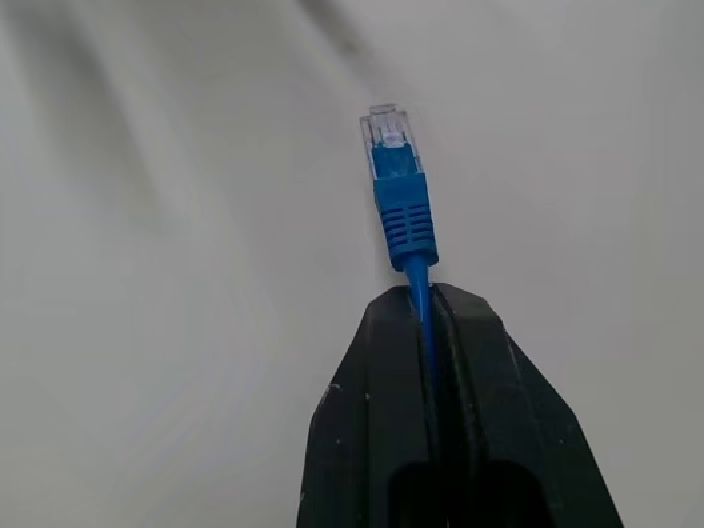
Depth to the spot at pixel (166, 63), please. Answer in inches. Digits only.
6.0
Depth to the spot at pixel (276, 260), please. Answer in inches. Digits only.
4.9
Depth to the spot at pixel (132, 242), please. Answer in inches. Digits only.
4.9
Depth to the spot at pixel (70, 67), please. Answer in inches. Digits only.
5.8
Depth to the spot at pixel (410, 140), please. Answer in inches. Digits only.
4.5
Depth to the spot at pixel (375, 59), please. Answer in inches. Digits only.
6.3
